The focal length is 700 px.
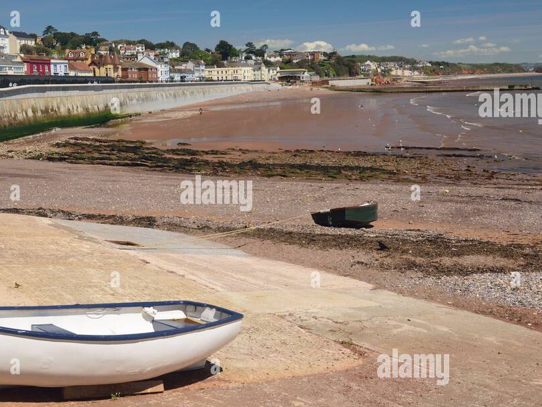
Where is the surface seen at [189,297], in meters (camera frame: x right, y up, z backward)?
(-1.53, -1.76, -12.97)

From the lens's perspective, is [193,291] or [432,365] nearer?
[432,365]

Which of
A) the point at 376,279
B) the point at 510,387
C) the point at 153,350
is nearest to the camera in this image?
the point at 153,350

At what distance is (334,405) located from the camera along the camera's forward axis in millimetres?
8413

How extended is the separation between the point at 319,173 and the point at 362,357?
904 inches

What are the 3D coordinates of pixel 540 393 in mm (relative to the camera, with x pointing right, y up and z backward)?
(3587, -2545, -9543)

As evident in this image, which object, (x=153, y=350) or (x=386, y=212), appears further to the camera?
(x=386, y=212)

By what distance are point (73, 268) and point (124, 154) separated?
2509cm

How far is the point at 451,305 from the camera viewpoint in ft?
47.3

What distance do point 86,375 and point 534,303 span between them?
1017 centimetres

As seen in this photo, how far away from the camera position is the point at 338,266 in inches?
682

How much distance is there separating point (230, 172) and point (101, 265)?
18740mm

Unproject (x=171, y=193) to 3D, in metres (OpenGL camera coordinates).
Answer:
(-3.84, 0.39, -26.60)

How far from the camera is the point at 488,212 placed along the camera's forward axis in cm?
2386

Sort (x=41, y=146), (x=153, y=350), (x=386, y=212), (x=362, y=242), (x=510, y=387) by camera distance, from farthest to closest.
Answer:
(x=41, y=146) → (x=386, y=212) → (x=362, y=242) → (x=510, y=387) → (x=153, y=350)

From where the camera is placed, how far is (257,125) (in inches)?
2391

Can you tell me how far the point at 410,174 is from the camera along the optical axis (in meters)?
33.4

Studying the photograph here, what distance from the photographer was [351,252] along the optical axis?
730 inches

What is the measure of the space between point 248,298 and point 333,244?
20.6 feet

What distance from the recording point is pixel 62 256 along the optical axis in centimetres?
1512

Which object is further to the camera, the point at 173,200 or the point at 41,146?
the point at 41,146

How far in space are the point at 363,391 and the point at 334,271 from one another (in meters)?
7.91

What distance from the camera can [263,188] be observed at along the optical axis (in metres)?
28.5
